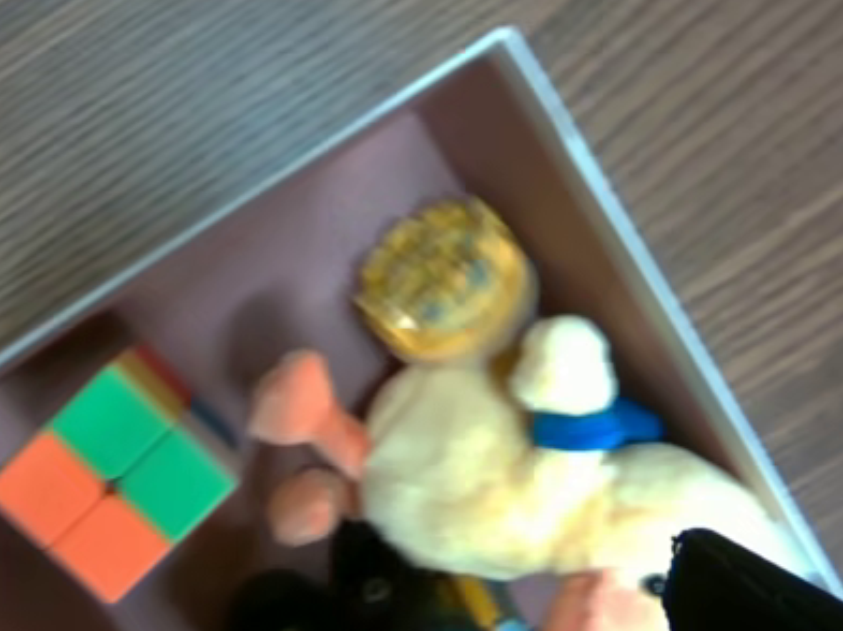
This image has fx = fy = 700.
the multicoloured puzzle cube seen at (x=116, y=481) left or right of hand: left
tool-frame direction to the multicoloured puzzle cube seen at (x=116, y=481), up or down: down
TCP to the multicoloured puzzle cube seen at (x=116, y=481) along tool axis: 0.078 meters
